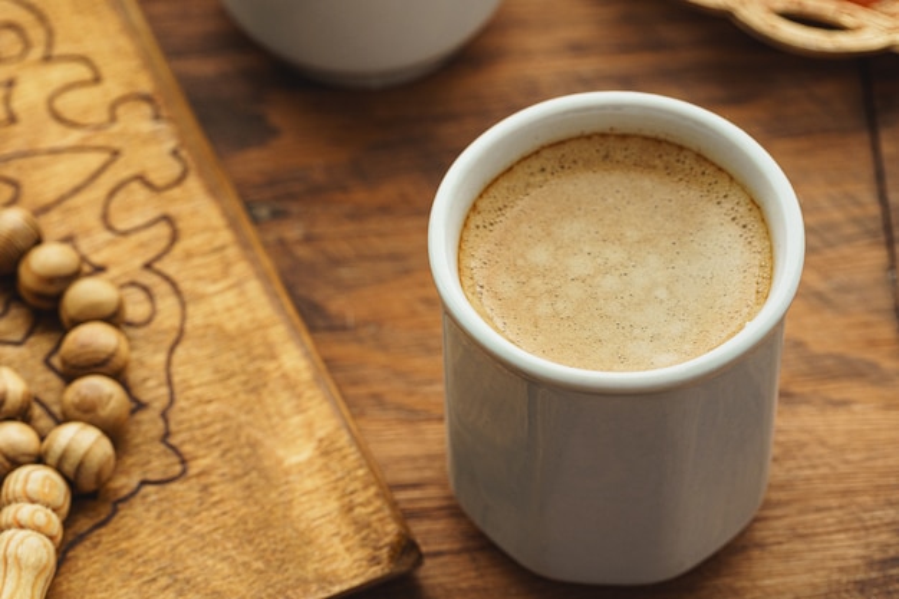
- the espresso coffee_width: 6.4 cm
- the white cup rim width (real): 7.5 cm
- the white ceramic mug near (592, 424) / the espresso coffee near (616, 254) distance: 4.1 cm
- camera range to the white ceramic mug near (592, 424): 40.2 cm
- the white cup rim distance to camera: 43.4 cm
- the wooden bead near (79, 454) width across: 1.6 cm
